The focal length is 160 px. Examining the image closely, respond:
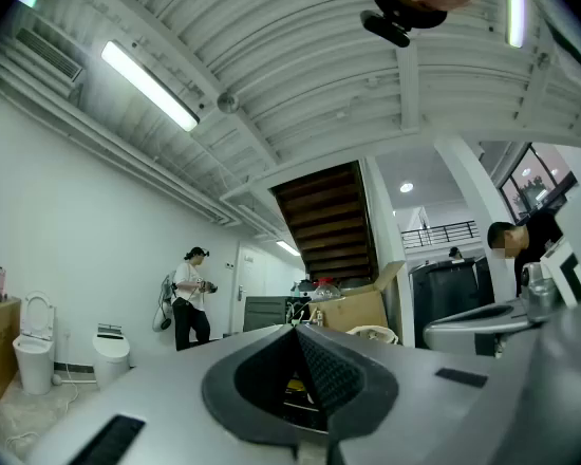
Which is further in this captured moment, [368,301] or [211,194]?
[211,194]

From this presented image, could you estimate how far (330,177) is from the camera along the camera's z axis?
2.185 m

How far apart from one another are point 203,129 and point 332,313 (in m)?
2.400

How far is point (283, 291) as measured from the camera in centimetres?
478.3

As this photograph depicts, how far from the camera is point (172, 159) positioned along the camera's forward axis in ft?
6.517

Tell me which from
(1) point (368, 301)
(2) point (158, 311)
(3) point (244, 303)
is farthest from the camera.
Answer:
(3) point (244, 303)

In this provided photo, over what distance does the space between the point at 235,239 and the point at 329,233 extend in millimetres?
2031

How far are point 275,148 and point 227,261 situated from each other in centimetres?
230.3

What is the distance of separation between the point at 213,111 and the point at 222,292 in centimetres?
283.1

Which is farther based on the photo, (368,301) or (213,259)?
(213,259)

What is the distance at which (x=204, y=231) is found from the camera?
276.0 centimetres

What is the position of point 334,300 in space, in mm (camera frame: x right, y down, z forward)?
(325, 504, 1091)

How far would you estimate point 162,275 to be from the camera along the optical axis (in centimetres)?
190.3

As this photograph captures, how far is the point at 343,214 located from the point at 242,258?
93.84 inches

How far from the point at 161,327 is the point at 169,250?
111.3cm

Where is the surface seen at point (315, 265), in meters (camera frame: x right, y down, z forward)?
(0.526, 0.705, 3.300)

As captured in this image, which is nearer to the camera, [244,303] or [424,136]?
[424,136]

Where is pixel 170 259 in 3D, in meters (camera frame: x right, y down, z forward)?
(-1.820, 0.377, 2.080)

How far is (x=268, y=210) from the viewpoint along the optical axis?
3.190 metres

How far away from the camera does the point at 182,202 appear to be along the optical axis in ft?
8.018

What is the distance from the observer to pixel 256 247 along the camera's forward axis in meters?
4.060

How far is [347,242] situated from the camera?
105.65 inches

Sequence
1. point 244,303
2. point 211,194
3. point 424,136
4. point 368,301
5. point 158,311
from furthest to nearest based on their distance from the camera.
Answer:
point 244,303
point 211,194
point 158,311
point 424,136
point 368,301
